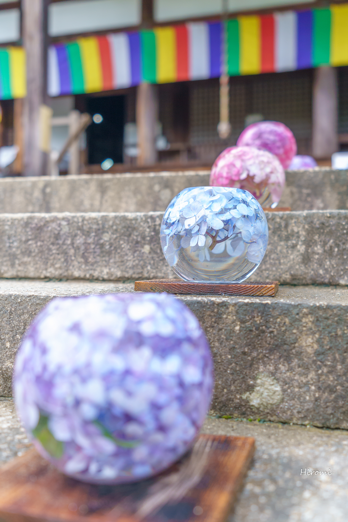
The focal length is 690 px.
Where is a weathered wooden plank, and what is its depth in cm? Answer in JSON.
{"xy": [207, 287], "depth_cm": 96.1}
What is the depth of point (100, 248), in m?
1.059
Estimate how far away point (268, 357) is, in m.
0.942
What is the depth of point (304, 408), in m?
0.937
